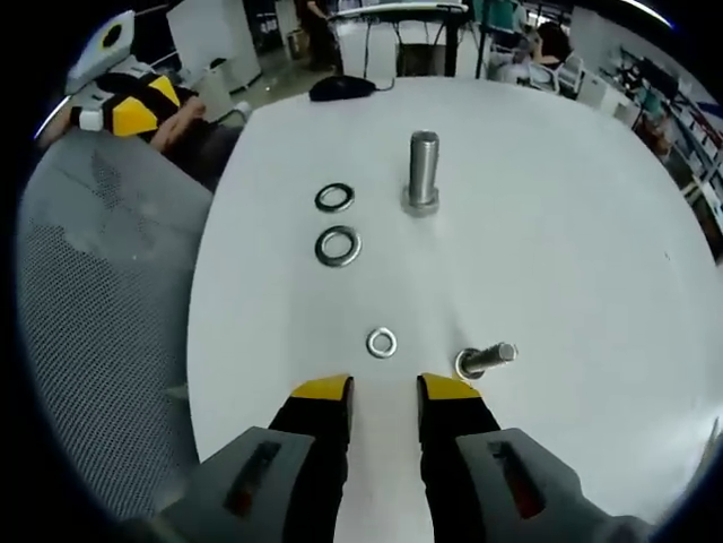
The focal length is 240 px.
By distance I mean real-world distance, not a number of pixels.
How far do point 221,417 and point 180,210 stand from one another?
0.709ft

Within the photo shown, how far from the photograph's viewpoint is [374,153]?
23.4cm

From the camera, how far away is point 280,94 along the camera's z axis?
7.678ft

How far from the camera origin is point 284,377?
138mm

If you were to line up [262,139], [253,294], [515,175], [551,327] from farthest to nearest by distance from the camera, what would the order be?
[262,139]
[515,175]
[253,294]
[551,327]

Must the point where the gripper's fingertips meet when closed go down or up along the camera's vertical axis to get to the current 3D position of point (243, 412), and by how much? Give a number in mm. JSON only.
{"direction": "down", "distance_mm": 44}

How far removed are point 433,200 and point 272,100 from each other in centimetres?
328.9

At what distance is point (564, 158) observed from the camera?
227mm

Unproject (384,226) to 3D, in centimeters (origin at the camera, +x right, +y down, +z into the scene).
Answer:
(0.6, -3.4, 18.6)

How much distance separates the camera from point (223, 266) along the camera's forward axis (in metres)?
0.18

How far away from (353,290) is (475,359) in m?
0.09

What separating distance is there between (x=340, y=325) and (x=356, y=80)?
0.38 meters

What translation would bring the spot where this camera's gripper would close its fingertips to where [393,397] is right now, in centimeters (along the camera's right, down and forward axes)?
(-0.2, 2.1, 0.1)

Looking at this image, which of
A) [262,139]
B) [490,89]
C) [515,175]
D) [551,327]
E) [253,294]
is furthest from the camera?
[490,89]

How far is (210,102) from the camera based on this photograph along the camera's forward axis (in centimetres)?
204.7

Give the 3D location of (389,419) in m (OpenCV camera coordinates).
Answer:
(0.007, 0.089, 0.123)

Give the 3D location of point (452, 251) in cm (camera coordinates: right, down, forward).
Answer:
(5.6, -1.4, 17.1)

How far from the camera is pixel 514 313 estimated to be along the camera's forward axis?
0.14m

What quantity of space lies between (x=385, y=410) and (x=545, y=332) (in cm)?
12.2

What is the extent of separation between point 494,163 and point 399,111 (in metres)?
0.16

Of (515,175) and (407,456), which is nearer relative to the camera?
(407,456)

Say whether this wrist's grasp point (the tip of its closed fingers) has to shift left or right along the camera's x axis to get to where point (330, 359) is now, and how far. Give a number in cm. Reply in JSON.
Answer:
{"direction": "left", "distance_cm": 4.1}

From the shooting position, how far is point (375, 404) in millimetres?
128

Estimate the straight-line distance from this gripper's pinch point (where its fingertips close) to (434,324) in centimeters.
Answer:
3.9

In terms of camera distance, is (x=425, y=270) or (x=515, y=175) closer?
(x=425, y=270)

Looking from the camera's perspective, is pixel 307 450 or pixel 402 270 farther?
pixel 402 270

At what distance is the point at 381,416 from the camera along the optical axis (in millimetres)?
124
